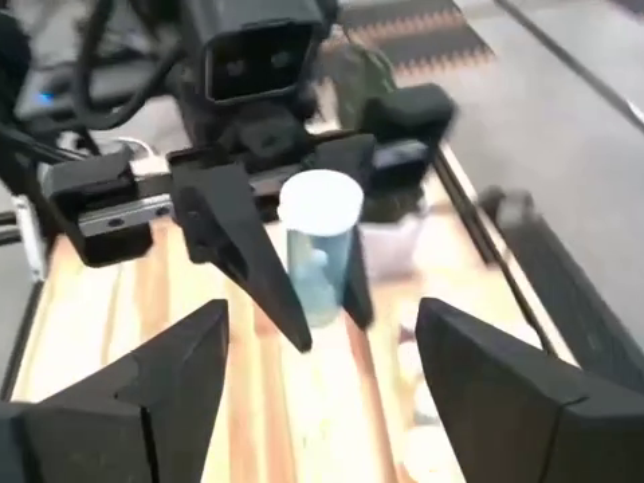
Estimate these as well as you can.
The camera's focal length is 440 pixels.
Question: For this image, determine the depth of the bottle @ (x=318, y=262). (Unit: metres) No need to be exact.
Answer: 0.15 metres

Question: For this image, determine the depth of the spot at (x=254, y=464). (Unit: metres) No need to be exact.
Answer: 0.52 metres

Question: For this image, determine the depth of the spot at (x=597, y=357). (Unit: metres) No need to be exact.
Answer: 0.59 metres

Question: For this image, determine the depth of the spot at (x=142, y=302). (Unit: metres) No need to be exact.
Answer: 0.68 metres

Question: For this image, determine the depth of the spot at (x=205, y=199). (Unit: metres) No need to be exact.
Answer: 0.17 metres

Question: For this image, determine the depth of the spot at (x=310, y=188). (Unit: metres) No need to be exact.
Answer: 0.15 metres

